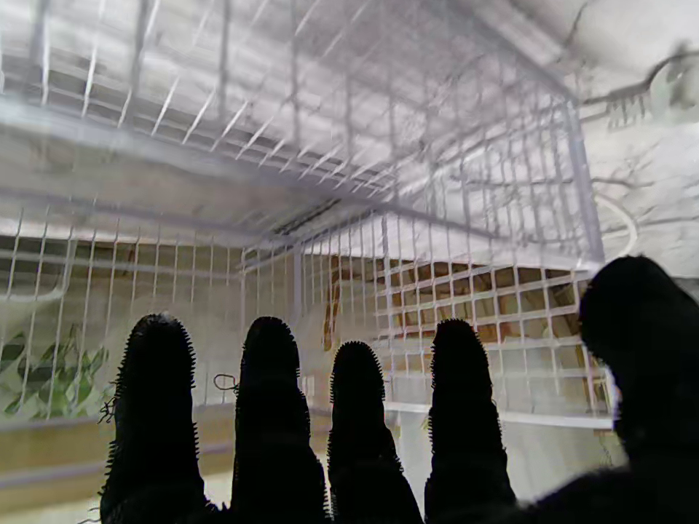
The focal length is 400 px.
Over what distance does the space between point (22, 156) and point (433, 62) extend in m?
0.252

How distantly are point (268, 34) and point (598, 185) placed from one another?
0.286 m

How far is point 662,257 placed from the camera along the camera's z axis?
58.3cm

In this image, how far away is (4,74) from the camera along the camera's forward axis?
0.184 metres

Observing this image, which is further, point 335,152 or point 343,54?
point 335,152

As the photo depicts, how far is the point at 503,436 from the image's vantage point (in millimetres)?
758

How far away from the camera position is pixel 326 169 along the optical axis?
28.3cm

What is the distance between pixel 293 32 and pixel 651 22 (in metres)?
0.149

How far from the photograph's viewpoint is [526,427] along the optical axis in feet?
2.590

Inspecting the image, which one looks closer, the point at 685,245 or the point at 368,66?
the point at 368,66

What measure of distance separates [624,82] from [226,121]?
0.692ft

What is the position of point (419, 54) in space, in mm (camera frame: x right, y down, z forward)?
(32, -93, 177)

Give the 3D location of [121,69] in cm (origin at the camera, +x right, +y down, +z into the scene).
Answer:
(-10.2, -8.7, 18.4)

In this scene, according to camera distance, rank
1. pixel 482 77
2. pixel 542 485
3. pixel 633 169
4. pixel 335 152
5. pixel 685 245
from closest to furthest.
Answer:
pixel 482 77 < pixel 335 152 < pixel 633 169 < pixel 685 245 < pixel 542 485

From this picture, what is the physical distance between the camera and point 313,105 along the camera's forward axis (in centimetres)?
21.2

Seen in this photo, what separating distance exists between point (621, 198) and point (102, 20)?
39.6 centimetres

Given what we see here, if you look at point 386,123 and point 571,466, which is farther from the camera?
point 571,466

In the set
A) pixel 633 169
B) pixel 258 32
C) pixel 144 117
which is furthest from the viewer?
pixel 633 169

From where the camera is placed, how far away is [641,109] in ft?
0.716

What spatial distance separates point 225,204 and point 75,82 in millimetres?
154

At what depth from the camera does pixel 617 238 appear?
18.66 inches

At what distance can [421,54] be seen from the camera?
177 millimetres

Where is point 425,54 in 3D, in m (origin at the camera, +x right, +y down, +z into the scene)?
(0.034, -0.093, 0.177)
